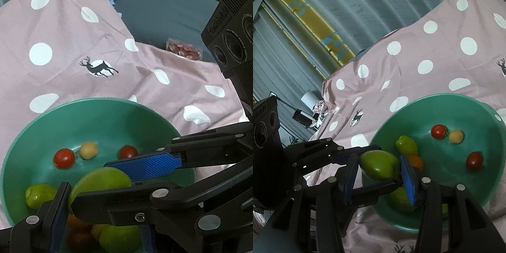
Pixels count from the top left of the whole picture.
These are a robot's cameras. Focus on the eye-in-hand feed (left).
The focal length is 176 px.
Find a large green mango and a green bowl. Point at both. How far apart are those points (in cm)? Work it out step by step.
Large green mango: at (104, 180), depth ≈ 10.1 cm
Green bowl: at (18, 157), depth ≈ 19.4 cm
Offset across the image ≈ 10.2 cm
Depth offset = 19.4 - 10.1 = 9.3 cm
Distance = sqrt(offset across the image^2 + depth offset^2) = sqrt(10.2^2 + 9.3^2) = 13.8 cm
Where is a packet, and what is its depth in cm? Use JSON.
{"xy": [184, 49], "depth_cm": 45.4}
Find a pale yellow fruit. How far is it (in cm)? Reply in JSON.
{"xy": [89, 149], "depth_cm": 25.1}
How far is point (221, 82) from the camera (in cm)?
44.4
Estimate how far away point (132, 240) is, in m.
0.143
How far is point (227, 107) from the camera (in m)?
0.363
